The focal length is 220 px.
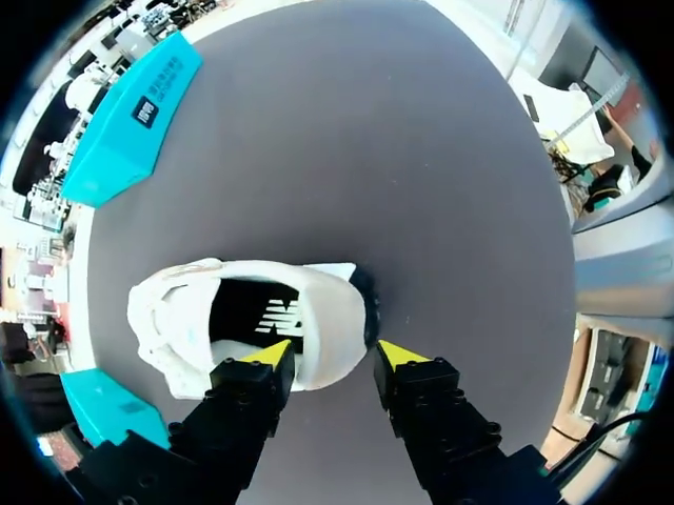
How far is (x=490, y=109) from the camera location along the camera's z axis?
8.30 inches

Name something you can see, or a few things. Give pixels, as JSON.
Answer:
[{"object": "white sneaker", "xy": [174, 311]}]

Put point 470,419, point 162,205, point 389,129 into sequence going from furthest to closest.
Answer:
point 162,205 → point 389,129 → point 470,419

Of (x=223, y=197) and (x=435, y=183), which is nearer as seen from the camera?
(x=435, y=183)

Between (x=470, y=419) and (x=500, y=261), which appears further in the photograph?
(x=500, y=261)

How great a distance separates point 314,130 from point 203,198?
6.46 inches

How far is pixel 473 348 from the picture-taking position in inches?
7.21

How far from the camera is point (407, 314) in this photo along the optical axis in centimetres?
19.8

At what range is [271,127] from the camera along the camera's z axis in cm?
24.7

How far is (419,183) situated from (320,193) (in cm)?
10.5

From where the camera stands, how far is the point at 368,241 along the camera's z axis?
0.695 feet

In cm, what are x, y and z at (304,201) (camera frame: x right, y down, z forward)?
(-3.2, -5.9, 22.6)

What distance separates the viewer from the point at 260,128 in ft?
0.817

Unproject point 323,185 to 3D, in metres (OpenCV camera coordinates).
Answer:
(-0.012, -0.076, 0.225)

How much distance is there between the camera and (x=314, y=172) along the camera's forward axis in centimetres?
22.9

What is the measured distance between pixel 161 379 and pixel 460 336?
406 mm

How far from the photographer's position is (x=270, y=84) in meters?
0.263

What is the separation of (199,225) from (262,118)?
0.551 ft
